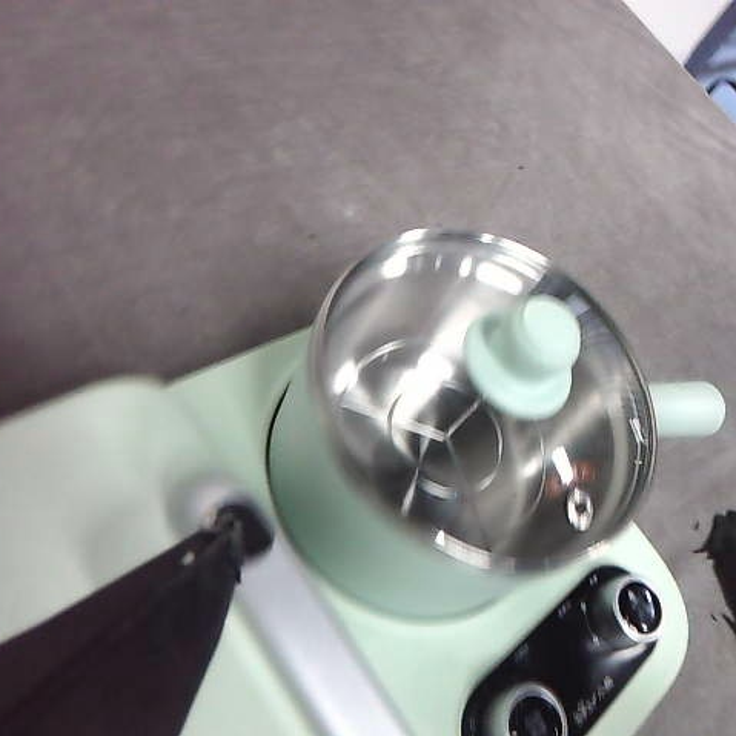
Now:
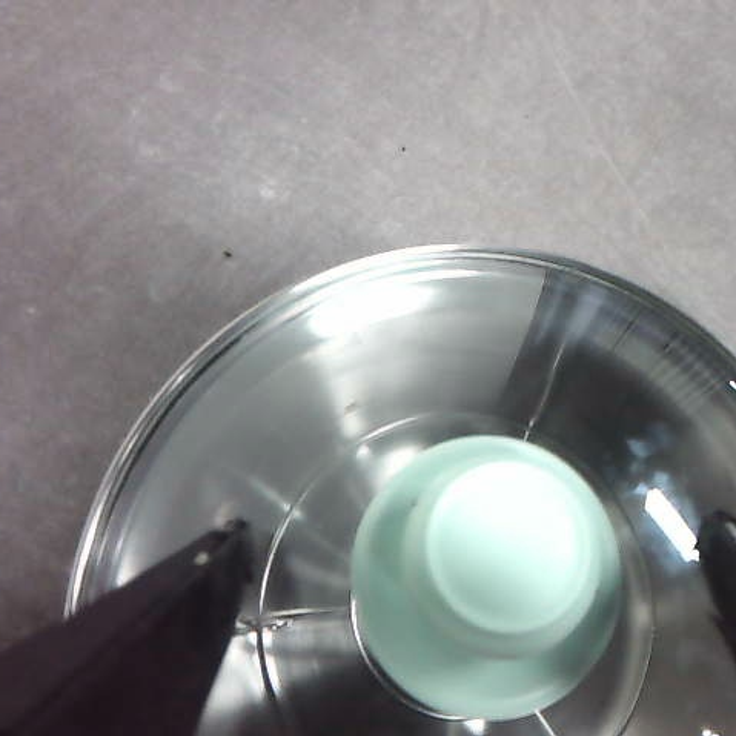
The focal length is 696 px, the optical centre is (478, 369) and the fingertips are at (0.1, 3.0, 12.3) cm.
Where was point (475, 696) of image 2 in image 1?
[521, 401]
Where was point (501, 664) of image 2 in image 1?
[537, 386]
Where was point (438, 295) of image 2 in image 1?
[509, 277]
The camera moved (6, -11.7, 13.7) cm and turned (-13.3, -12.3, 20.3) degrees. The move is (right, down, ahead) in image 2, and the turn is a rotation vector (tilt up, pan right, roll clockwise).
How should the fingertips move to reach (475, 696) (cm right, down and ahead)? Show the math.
In image 1: (521, 401)
Lens distortion: small
With the camera's turn undone = (521, 401) rotated by (13.3, 12.3, -20.3) degrees = (655, 193)
Disparity in y = 193 − 696 = -503 px
Pixels from centre = 193 − 369 = -176 px
Depth = (focal length × move down − pixels from centre × move ahead) / disparity = (696 × (-11.7) − (-176) × 13.7) / (-503) = (-8143.2 − (-2411.2)) / (-503) = -5732 / (-503) = 11.4 cm
Right of the camera = (x − centre x) × depth / focal length = (475 − 478) × 11.4 / 696 = 0.0 cm
Down from the camera = (y − centre y) × depth / focal length = (696 − 369) × 11.4 / 696 = 5.4 cm
Offset = (right, down, depth) − fingertips = (0.0, 5.4, 11.4) − (0.1, 3.0, 12.3) = (-0.1, 2.4, -0.9) cm
Between the fingers? no
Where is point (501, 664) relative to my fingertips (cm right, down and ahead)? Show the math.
In image 1: (537, 386)
Lens distortion: small
With the camera's turn undone = (537, 386) rotated by (13.3, 12.3, -20.3) degrees = (666, 171)
Disparity in y = 171 − 664 = -493 px
Pixels from centre = 171 − 369 = -198 px
Depth = (focal length × move down − pixels from centre × move ahead) / disparity = (696 × (-11.7) − (-198) × 13.7) / (-493) = (-8143.2 − (-2712.6)) / (-493) = -5430.6 / (-493) = 11.0 cm
Right of the camera = (x − centre x) × depth / focal length = (501 − 478) × 11.0 / 696 = 0.4 cm
Down from the camera = (y − centre y) × depth / focal length = (664 − 369) × 11.0 / 696 = 4.7 cm
Offset = (right, down, depth) − fingertips = (0.4, 4.7, 11.0) − (0.1, 3.0, 12.3) = (0.3, 1.7, -1.3) cm
Between the fingers? maybe
